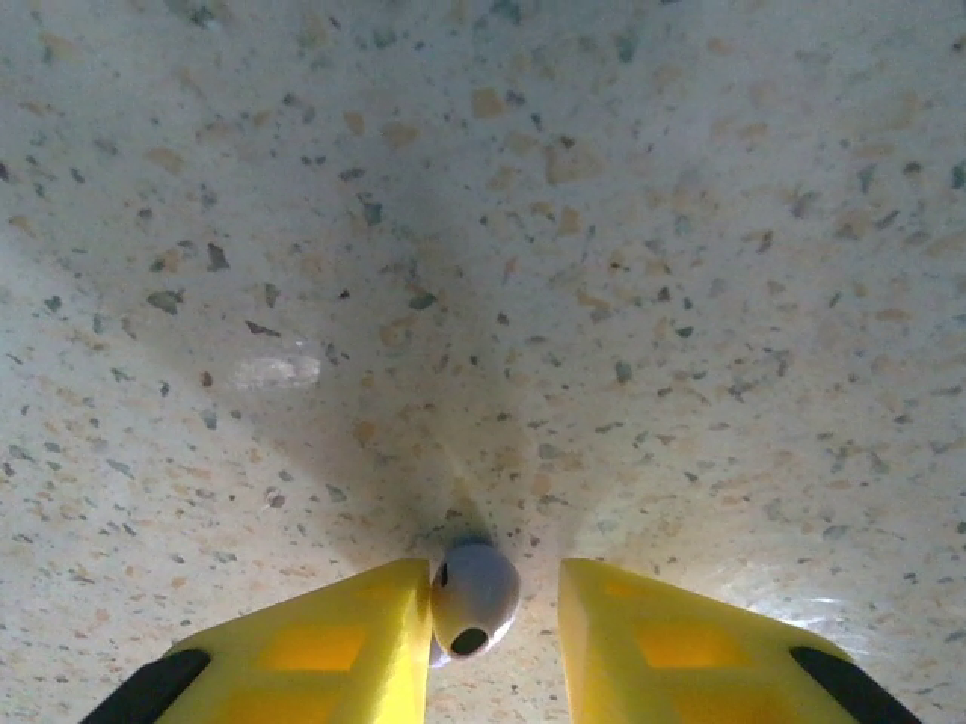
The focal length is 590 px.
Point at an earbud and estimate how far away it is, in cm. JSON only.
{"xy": [474, 596], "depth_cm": 8.4}
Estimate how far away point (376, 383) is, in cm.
7.7
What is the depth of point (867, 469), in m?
0.080
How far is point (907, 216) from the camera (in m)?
0.061
